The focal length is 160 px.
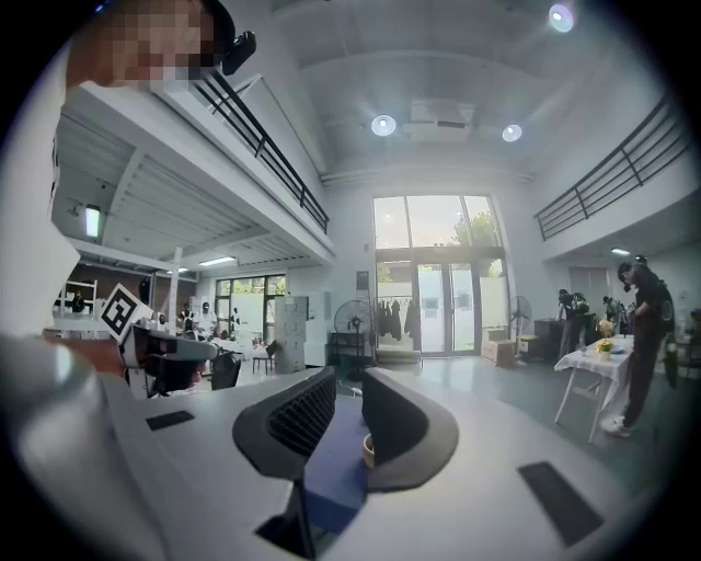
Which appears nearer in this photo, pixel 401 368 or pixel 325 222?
pixel 401 368

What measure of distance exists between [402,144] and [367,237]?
267.6cm

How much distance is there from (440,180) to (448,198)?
580 mm

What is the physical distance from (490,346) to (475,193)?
13.862 ft

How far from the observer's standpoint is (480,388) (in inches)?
79.05

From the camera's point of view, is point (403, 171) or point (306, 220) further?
point (403, 171)

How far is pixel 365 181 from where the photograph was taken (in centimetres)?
417.9

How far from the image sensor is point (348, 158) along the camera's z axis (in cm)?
420.6

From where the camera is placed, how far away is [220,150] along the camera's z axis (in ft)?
3.384

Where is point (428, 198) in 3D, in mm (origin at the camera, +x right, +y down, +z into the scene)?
(2256, -2432, 4191)

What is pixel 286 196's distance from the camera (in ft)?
6.932

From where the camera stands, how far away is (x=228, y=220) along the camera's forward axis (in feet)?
7.225

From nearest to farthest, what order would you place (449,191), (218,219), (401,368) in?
(218,219)
(401,368)
(449,191)

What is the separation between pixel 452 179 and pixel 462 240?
1842 mm

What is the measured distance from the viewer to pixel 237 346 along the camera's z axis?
4244 mm

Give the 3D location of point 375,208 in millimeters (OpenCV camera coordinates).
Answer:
(705, -2132, 4453)

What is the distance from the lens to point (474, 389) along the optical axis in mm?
2021
